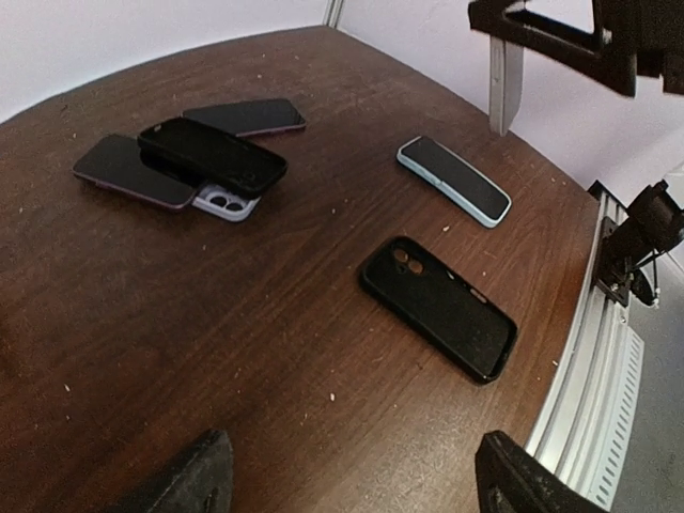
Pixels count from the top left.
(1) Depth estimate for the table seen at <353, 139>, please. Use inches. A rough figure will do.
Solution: 17 in
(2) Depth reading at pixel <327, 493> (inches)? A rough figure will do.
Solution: 8 in
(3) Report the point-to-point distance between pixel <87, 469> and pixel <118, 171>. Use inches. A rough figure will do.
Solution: 10 in
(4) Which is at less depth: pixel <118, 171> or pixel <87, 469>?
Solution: pixel <87, 469>
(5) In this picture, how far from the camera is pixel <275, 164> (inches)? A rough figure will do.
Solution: 14 in
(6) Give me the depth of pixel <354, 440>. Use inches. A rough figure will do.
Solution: 9 in
